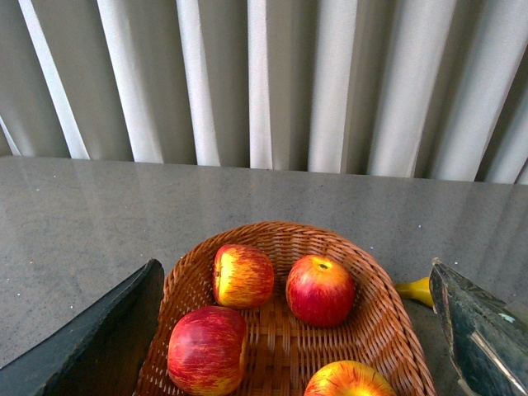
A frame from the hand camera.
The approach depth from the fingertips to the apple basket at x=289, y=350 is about 13.1 cm.
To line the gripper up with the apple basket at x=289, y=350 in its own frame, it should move 1.7 cm right and 22.0 cm down.
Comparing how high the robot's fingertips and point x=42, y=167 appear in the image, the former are lower.
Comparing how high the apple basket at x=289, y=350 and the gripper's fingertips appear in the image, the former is lower.
